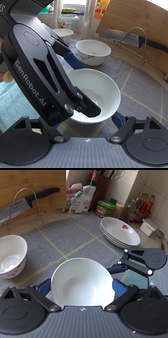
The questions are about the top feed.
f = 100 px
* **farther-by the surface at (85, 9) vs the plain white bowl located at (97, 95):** 166mm.
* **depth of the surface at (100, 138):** 55mm.
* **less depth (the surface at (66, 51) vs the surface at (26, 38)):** The surface at (26, 38).
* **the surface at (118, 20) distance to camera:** 318mm.
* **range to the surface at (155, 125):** 64mm.
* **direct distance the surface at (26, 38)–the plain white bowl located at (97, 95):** 149mm.
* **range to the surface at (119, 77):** 283mm.
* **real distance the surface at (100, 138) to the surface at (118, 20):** 422mm.
